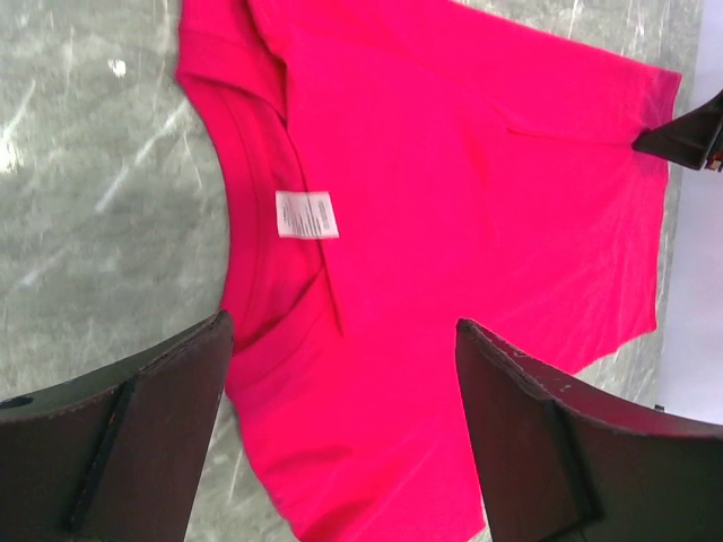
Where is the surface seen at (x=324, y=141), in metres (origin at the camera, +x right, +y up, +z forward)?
(-0.021, 0.079, 0.264)

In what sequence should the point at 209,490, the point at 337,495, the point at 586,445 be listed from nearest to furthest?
the point at 586,445, the point at 209,490, the point at 337,495

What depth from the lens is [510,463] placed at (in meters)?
0.095

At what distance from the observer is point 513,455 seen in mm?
93

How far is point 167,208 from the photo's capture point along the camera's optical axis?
22.3 cm

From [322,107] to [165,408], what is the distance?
0.206m

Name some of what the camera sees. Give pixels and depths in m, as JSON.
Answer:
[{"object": "small white label", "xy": [306, 215], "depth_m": 0.243}]

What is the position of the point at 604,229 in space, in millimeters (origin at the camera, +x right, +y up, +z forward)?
(291, 53, 522)

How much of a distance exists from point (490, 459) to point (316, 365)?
0.190 metres

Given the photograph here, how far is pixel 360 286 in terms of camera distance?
0.297 m

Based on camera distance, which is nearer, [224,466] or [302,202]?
[302,202]

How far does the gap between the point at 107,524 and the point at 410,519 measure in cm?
34.9

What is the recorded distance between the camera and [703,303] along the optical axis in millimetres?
693

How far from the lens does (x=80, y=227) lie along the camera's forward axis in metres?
0.201

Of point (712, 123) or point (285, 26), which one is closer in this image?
point (285, 26)

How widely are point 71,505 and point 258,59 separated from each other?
0.224 metres

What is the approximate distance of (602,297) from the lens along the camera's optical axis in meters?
0.547

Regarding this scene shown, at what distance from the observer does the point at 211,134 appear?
230 mm
